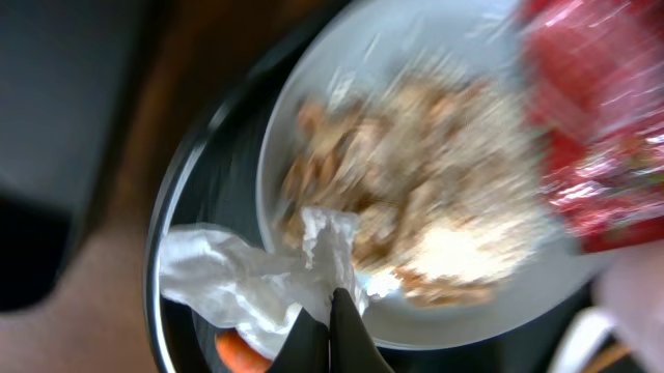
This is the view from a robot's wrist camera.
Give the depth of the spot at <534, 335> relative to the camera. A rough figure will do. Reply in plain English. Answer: Maybe 219 mm.
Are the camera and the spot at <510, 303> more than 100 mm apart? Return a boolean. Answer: True
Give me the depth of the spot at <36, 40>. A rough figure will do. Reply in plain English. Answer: The camera is 134 mm from the spot at <36, 40>.
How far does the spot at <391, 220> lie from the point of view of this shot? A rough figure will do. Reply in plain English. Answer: Roughly 154 mm.
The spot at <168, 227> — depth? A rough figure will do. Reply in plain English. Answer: Its depth is about 149 mm.
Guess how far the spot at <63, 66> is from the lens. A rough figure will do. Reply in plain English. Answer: The camera is 139 mm from the spot at <63, 66>.
